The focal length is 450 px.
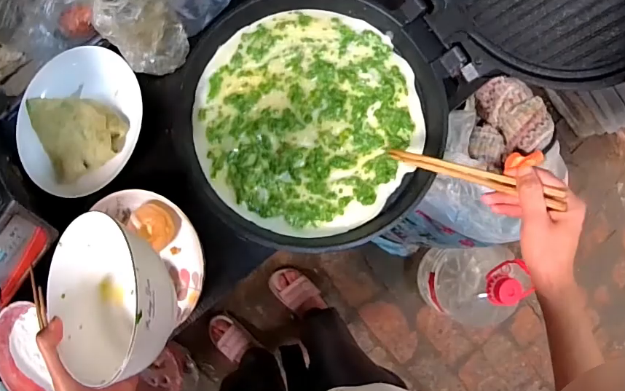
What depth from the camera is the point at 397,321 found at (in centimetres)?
130.3

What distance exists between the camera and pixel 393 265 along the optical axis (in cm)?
130.7

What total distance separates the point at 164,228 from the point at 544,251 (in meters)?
0.43

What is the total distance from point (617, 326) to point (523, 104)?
128.7 centimetres

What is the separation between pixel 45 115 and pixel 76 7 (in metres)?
0.15

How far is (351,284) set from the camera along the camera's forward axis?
129.4cm

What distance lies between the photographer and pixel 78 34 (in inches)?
21.00

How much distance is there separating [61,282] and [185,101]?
0.888 feet

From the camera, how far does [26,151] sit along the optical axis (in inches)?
20.67

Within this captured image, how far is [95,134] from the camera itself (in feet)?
1.75

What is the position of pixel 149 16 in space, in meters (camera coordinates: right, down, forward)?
(-0.181, -0.187, 0.431)

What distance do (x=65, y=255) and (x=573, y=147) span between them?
1568 millimetres

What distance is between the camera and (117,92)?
56.2 cm

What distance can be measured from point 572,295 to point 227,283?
398mm

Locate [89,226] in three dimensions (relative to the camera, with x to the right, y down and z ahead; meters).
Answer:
(-0.205, 0.029, 0.372)

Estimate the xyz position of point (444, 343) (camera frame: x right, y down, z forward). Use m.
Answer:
(0.400, 0.468, 1.308)

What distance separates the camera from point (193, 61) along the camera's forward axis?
0.52m

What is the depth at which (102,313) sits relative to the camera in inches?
15.17
